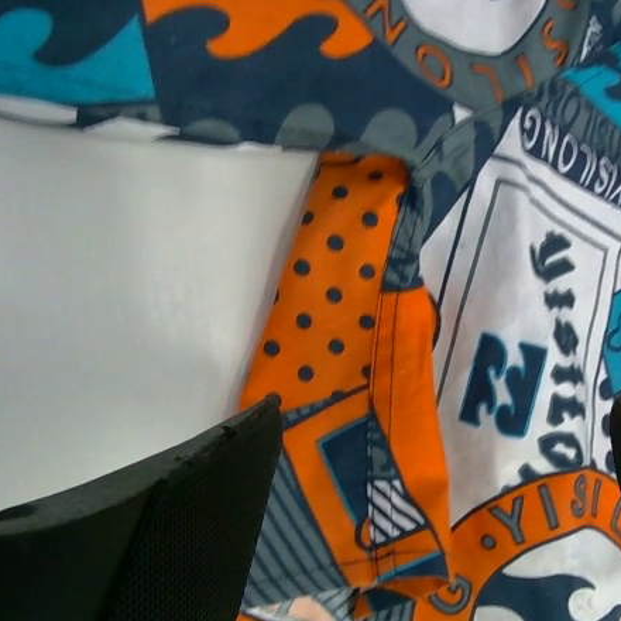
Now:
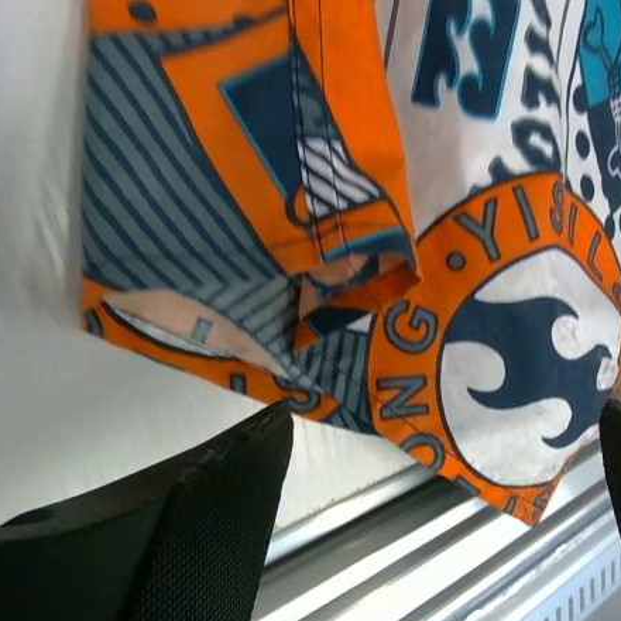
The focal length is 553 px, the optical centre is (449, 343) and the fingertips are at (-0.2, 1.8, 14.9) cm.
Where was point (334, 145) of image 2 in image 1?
[394, 483]
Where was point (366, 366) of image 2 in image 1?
out of view
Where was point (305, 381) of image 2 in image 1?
out of view
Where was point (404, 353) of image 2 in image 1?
[442, 613]
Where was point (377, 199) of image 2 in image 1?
[422, 527]
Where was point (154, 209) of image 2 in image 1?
[264, 542]
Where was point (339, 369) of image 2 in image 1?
out of view
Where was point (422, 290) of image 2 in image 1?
[460, 562]
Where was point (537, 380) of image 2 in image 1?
out of view
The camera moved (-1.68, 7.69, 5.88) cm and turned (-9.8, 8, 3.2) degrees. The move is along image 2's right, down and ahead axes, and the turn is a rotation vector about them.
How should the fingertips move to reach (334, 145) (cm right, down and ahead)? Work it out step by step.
In image 1: (394, 483)
Lens distortion: small
With the camera's turn undone = (394, 483) rotated by (9.8, -8, -3.2) degrees = (322, 393)
Disparity in y = 393 - 145 = 248 px
Pixels from centre = 393 - 343 = 50 px
Depth = (focal length * move down - pixels from centre * move ahead) / disparity = (553 * 7.69 - 50 * 5.88) / 248 = (4252.57 - 294) / 248 = 3958.57 / 248 = 16.0 cm
Right of the camera = (x - centre x) * depth / focal length = (334 - 449) * 16.0 / 553 = -3.3 cm
Down from the camera = (y - centre y) * depth / focal length = (145 - 343) * 16.0 / 553 = -5.7 cm
Offset = (right, down, depth) - fingertips = (-3.3, -5.7, 16.0) - (-0.2, 1.8, 14.9) = (-3.1, -7.5, 1.1) cm
Between the fingers? no
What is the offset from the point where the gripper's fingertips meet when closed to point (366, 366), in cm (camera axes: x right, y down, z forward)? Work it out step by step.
In image 1: out of view, so can't triangulate
Estimated depth ~ 20.4 cm
Right of the camera = (x - centre x) * depth / focal length = (366 - 449) * 20.4 / 553 = -3.1 cm
Down from the camera = (y - centre y) * depth / focal length = (366 - 343) * 20.4 / 553 = 0.8 cm
Offset = (right, down, depth) - fingertips = (-3.1, 0.8, 20.4) - (-0.2, 1.8, 14.9) = (-2.9, -1.0, 5.5) cm
Between the fingers? no
